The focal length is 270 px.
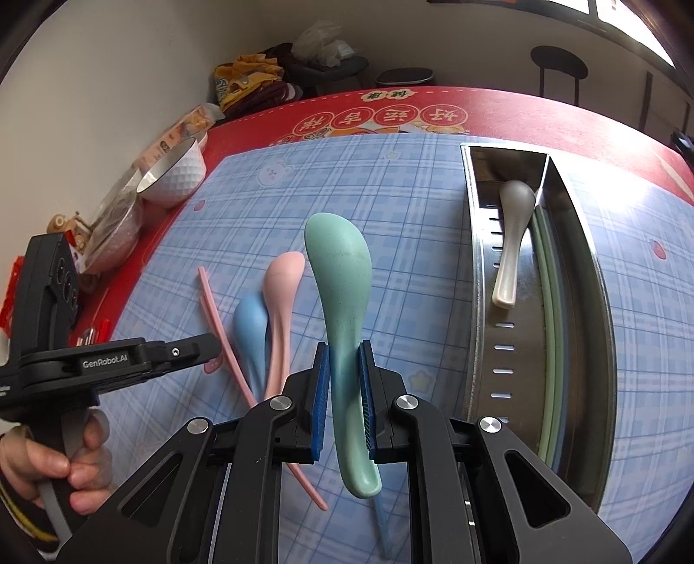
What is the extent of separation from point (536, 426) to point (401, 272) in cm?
14.9

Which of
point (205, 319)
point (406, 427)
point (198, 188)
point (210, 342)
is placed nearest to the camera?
point (406, 427)

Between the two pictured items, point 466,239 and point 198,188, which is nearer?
point 466,239

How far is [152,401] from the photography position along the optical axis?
21.0 cm

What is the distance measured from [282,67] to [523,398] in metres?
1.098

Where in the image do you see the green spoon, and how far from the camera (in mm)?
(341, 278), 121 mm

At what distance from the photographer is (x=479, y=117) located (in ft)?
0.936

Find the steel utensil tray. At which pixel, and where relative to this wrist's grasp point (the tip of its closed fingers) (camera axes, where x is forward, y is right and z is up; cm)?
(482, 278), offset (0.8, 7.8, 4.2)

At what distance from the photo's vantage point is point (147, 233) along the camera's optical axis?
1.319ft

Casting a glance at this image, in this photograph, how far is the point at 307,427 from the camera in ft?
0.230

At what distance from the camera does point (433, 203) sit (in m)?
0.227

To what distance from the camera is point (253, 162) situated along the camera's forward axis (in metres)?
0.379

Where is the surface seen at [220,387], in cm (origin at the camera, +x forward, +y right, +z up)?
(19.7, -10.1, -8.3)

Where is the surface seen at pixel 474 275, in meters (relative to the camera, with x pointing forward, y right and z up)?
(0.139, 0.075, 0.007)

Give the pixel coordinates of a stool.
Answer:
[560,61]

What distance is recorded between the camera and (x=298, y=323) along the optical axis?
206 millimetres

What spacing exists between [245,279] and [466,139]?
0.981 feet

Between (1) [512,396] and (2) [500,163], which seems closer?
(1) [512,396]

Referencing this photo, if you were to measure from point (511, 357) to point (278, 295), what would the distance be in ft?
0.565

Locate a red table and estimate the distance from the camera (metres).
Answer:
[434,109], 0.323 metres

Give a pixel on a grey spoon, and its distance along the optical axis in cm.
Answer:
(512, 234), 17.7 cm

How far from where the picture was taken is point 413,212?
0.228 m
